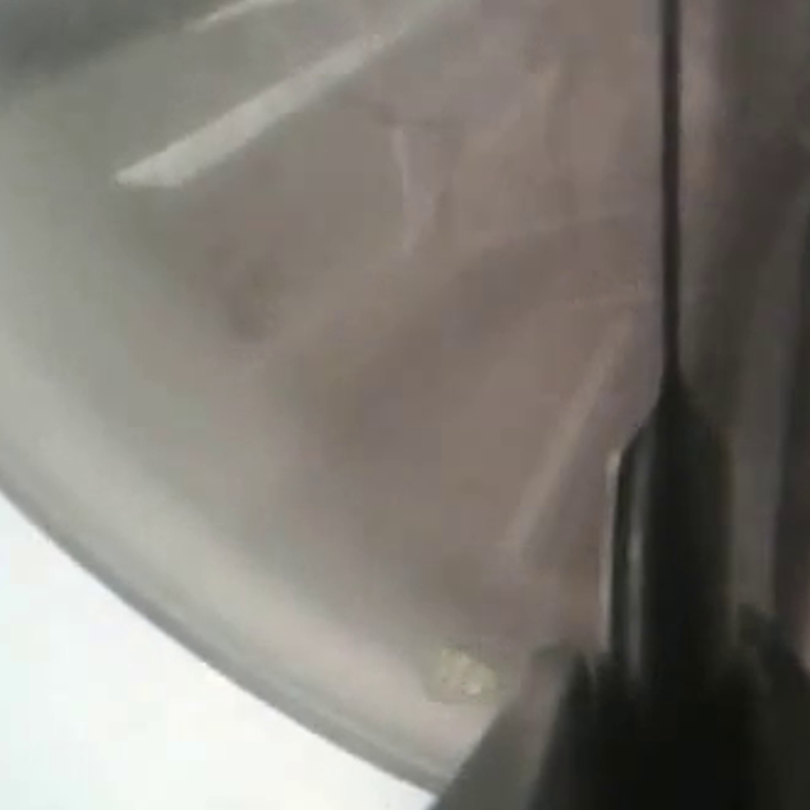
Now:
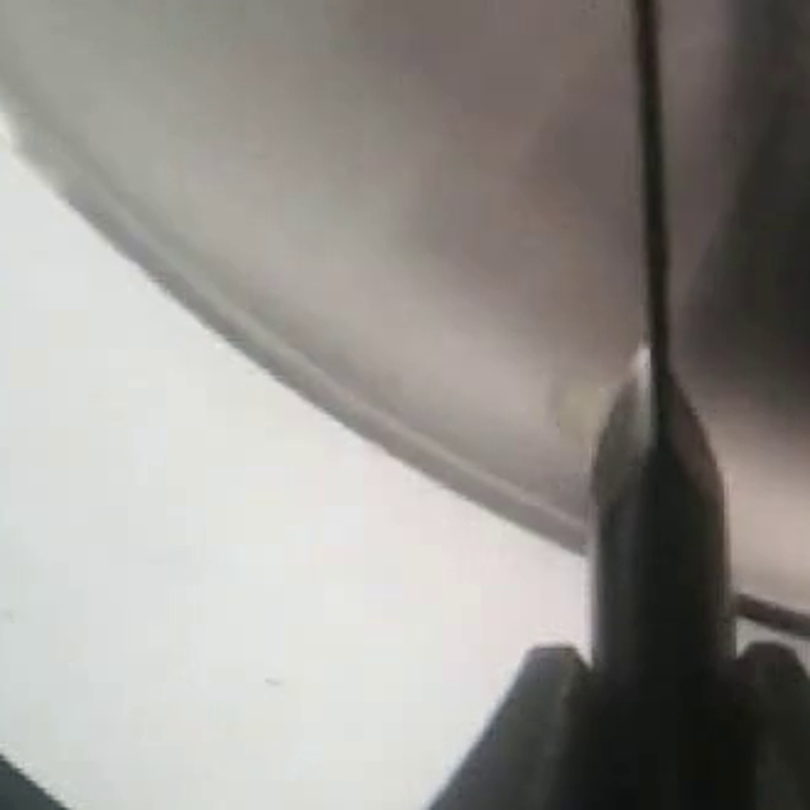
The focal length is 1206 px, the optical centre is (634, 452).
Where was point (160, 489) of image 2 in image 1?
[23, 761]
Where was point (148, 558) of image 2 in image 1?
out of view
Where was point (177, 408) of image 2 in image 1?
[47, 699]
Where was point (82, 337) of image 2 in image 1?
out of view
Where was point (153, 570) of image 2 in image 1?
out of view
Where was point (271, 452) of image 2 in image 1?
[125, 740]
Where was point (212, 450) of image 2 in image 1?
[73, 734]
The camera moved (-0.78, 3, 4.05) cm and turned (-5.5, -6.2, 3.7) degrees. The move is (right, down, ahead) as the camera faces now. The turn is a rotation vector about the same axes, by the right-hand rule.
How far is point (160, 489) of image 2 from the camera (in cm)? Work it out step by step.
Match in image 1: (23, 761)
Lens distortion: small
Corrected for the turn = (23, 761) rotated by (5.5, 6.2, -3.7) degrees = (205, 661)
Disparity in y = 661 − 489 = 172 px
Pixels from centre = 661 − 452 = 209 px
Depth = (focal length × move down − pixels from centre × move ahead) ÷ disparity = (1206 × 3 − 209 × 4.05) ÷ 172 = (3618 − 846.45) ÷ 172 = 2771.55 ÷ 172 = 16.1 cm
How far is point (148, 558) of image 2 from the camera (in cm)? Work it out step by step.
Match in image 1: out of view, so can't triangulate
Depth ≈ 17.2 cm
